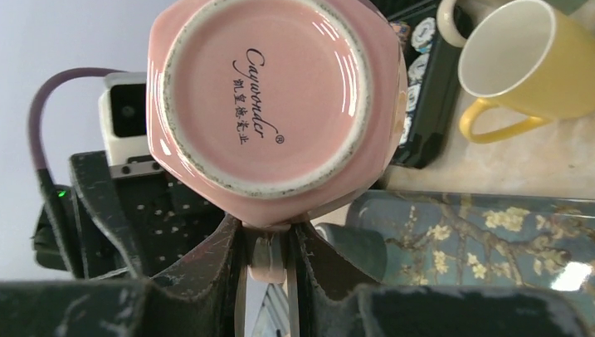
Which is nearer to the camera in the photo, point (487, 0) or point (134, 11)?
point (487, 0)

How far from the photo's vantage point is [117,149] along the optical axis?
235mm

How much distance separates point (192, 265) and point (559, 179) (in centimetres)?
35.8

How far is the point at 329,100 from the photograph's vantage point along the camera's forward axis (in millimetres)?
80

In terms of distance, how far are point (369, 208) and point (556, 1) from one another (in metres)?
0.34

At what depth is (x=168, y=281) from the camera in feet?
0.23

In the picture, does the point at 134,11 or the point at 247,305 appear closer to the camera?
the point at 134,11

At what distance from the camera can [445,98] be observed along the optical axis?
0.45 m

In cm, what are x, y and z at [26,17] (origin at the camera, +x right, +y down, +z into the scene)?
(-44.6, -24.9, 55.9)

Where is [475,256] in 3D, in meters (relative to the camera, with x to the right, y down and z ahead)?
(0.184, 0.090, 0.380)

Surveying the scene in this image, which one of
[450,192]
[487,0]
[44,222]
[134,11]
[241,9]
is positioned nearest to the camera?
[241,9]

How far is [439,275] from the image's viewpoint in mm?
415

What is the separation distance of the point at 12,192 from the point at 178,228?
57.6 cm

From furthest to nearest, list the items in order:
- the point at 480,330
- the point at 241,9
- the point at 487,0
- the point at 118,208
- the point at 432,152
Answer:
the point at 432,152 > the point at 487,0 > the point at 118,208 > the point at 241,9 > the point at 480,330

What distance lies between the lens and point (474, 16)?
40.8 centimetres

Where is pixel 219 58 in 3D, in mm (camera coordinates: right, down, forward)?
(-18, -25, 80)

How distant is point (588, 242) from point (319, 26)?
1.070ft

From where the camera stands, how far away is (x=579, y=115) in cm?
31.6

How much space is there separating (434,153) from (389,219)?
0.390ft

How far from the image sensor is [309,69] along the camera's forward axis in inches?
3.14

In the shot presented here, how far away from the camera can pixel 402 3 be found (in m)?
0.52

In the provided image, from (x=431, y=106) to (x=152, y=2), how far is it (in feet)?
1.67

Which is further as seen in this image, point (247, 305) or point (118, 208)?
point (247, 305)
